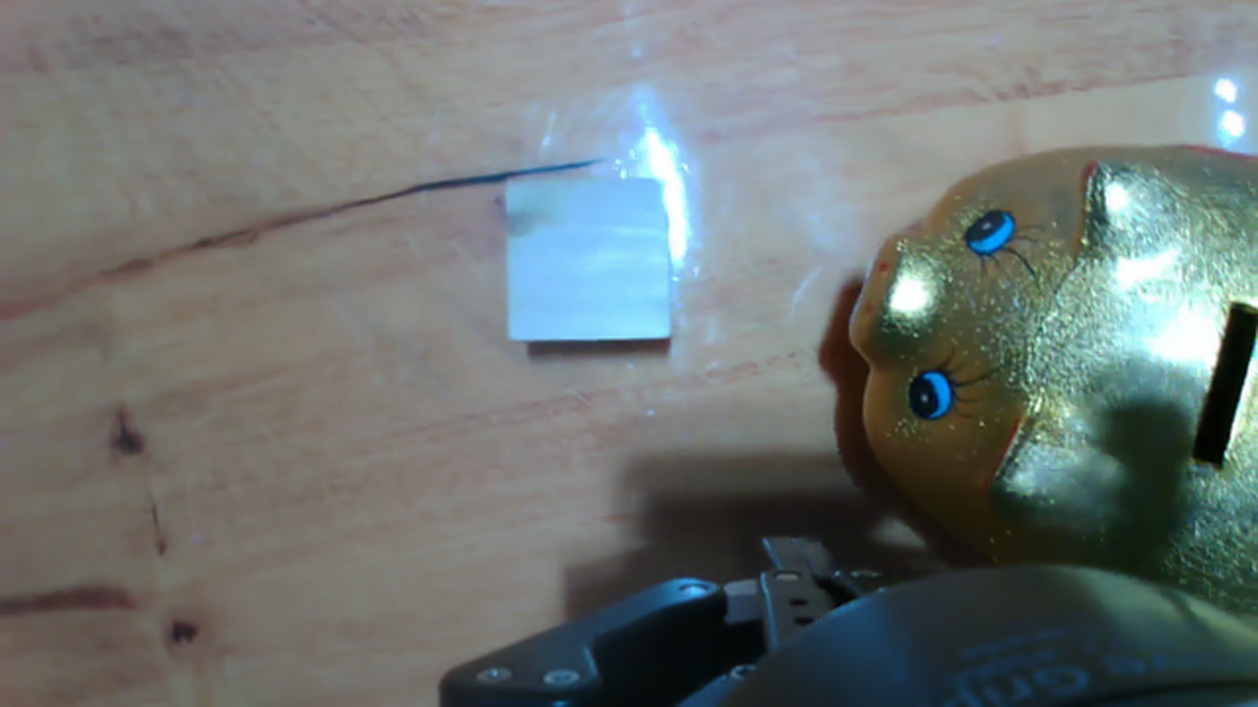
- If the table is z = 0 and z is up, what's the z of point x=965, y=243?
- 0.075m
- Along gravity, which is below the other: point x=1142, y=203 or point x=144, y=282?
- point x=144, y=282
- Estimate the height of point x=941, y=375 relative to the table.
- 0.080m
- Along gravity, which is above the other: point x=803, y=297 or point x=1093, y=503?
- point x=1093, y=503
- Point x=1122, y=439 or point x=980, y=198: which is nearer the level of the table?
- point x=980, y=198
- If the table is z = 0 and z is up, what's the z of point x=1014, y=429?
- 0.106m
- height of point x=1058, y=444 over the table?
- 0.112m
